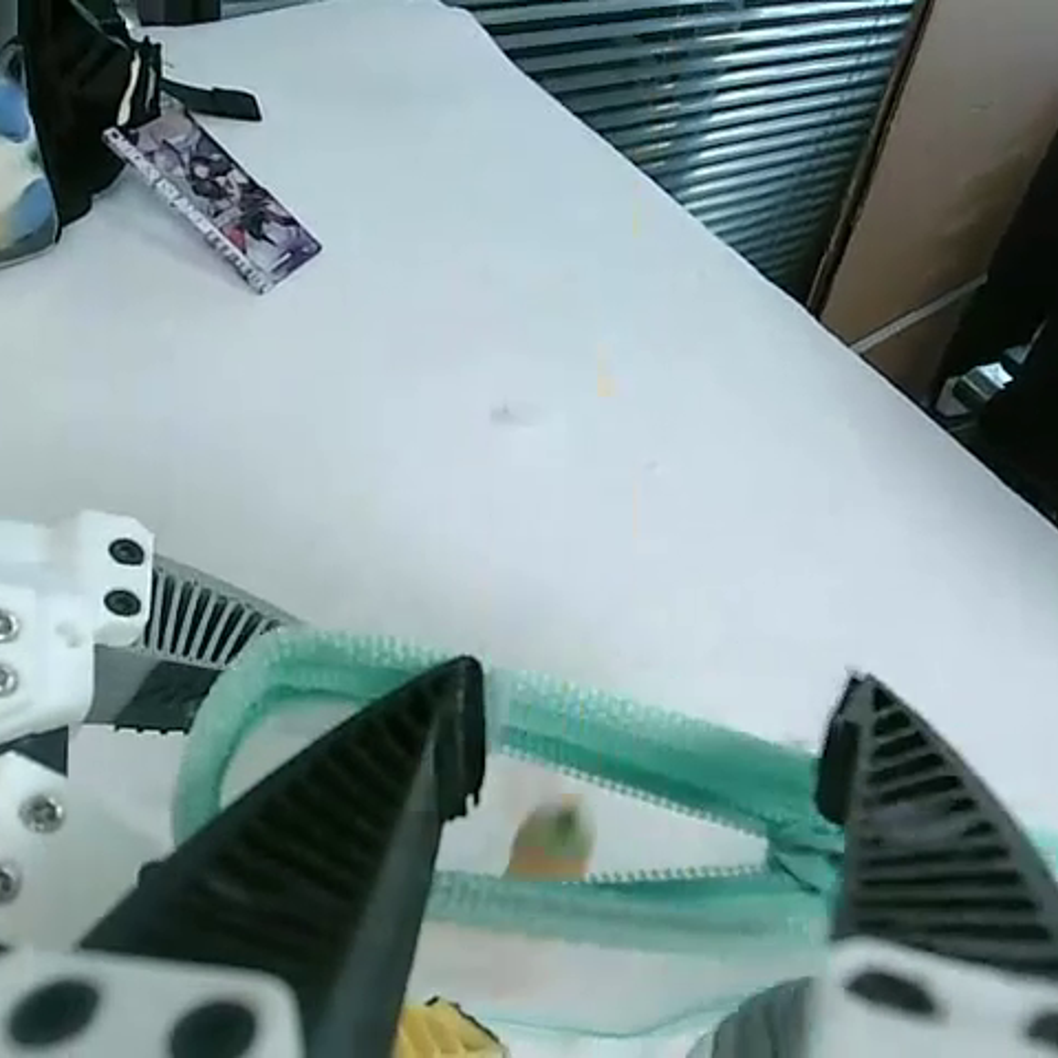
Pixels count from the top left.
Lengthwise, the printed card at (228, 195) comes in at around 9.6 cm.
